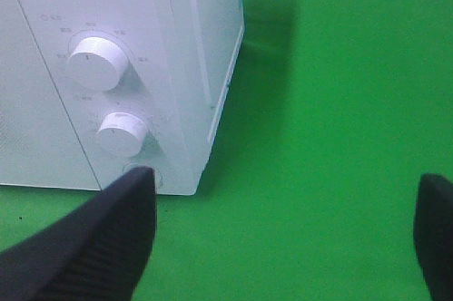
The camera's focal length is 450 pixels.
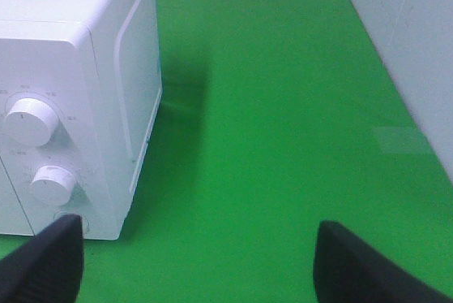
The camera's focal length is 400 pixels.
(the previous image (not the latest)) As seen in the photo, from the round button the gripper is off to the right.
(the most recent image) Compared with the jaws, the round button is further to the left in the image.
